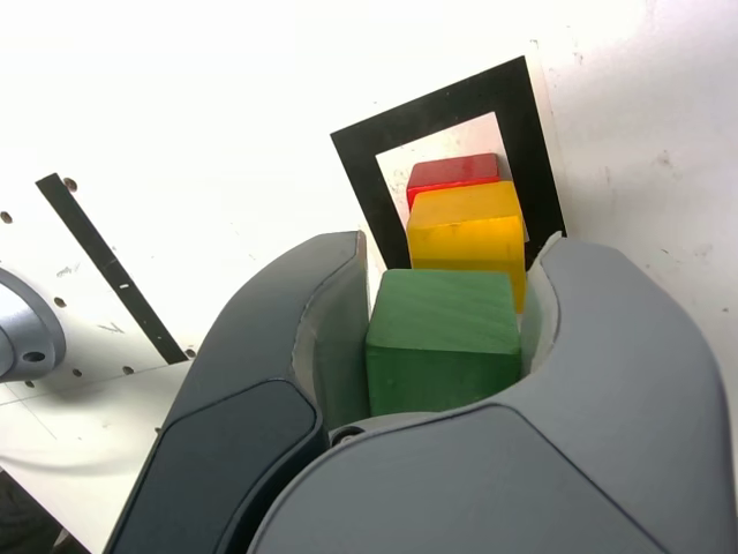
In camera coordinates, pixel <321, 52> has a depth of 0.212 m.
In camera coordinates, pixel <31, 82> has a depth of 0.247 m.
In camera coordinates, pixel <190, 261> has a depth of 0.286 m.
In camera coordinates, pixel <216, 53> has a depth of 0.221 m.
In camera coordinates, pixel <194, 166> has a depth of 0.254 m.
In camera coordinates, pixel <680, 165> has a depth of 0.206 m.
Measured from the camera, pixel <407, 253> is 0.254 m away.
